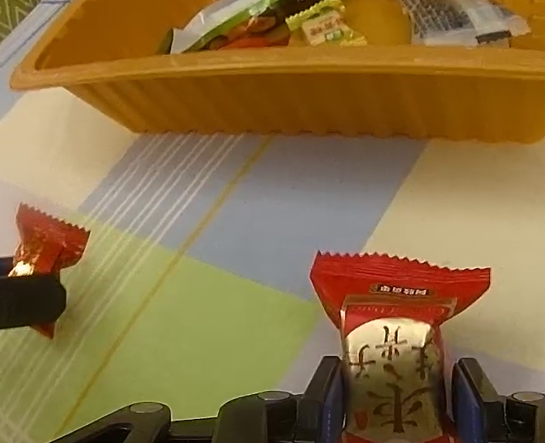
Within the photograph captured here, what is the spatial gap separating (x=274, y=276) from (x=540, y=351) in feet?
0.328

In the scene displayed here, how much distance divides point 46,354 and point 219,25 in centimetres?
18.4

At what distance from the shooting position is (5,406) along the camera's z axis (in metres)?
0.223

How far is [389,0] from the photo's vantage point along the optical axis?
0.992ft

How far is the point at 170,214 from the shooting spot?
0.257 m

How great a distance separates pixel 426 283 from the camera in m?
0.135

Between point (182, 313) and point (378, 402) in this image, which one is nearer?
point (378, 402)

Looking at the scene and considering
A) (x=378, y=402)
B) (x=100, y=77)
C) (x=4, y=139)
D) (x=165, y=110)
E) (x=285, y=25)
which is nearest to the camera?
(x=378, y=402)

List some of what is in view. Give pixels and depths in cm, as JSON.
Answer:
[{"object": "ribbed orange plastic tray", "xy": [322, 95], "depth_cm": 21.9}, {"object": "glossy red-and-silver snack packet", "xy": [395, 354], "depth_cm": 12.6}]

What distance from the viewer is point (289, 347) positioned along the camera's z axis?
0.197m

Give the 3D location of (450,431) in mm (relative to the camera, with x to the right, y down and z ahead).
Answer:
(39, 48, 122)

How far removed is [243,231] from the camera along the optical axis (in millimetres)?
237

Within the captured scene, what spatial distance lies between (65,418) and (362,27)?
23.6cm

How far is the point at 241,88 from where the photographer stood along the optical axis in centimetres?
22.9

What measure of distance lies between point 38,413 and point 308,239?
5.20 inches

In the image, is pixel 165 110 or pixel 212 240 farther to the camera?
pixel 165 110

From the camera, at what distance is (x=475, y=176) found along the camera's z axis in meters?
0.216

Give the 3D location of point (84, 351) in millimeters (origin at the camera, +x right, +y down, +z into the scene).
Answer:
(-79, 52, 226)
